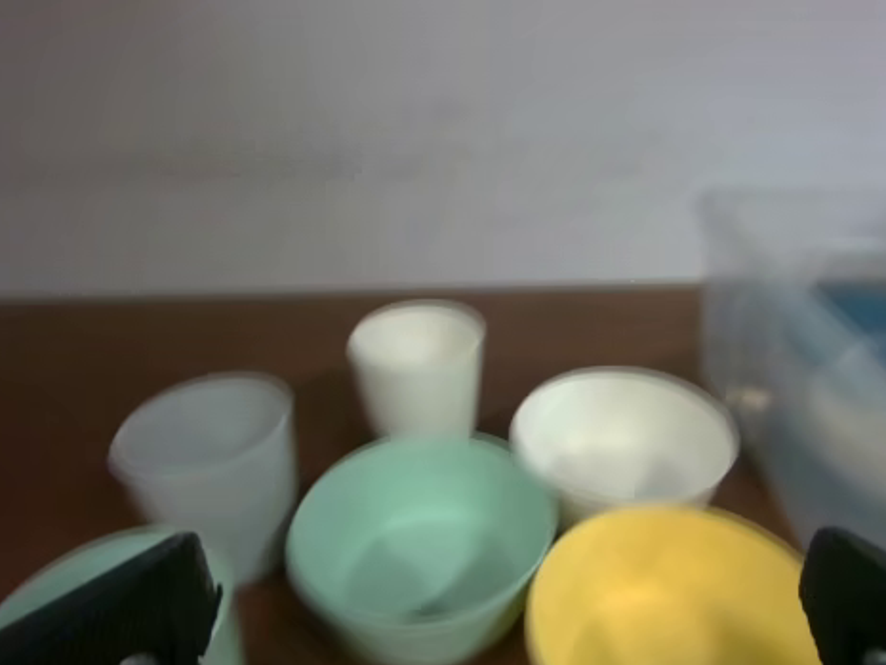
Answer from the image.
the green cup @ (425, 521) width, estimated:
11.4 cm
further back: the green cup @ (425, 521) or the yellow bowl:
the green cup
